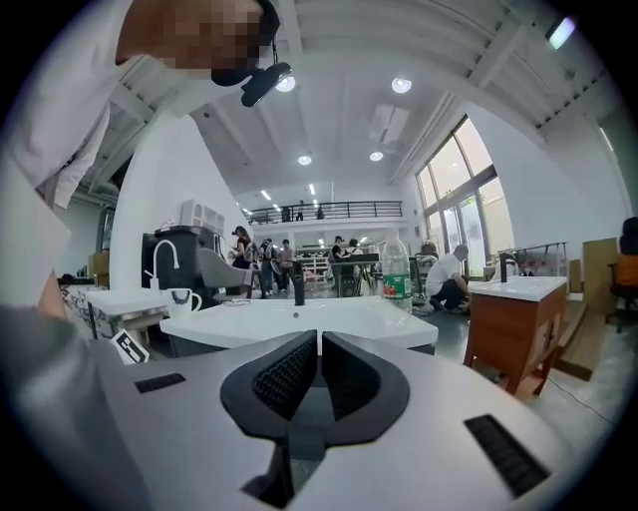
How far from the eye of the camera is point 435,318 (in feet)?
4.588

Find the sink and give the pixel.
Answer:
[300, 322]

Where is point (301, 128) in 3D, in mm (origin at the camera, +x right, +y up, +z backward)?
(-604, 4108, -3951)

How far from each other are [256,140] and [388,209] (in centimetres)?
566.1

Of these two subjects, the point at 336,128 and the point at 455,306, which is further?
the point at 336,128

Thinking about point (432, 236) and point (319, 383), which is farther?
point (432, 236)

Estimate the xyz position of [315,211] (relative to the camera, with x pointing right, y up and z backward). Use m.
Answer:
(-0.206, 1.901, -6.123)

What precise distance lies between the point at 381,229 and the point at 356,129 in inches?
149.73

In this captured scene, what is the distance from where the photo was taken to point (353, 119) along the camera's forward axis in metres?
3.669

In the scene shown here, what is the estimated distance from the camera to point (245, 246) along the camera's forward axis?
2715mm

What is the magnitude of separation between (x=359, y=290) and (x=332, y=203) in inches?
172.32

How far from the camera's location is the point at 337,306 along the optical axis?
1.765ft

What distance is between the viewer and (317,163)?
17.281 ft

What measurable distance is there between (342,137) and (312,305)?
5733mm

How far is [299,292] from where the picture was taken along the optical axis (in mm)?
589

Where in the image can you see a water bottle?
[396,270]

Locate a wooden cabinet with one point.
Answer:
[508,330]

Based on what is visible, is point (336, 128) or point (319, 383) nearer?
point (319, 383)

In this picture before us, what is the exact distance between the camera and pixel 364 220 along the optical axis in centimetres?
582.8

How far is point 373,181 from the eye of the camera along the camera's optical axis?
574.8cm
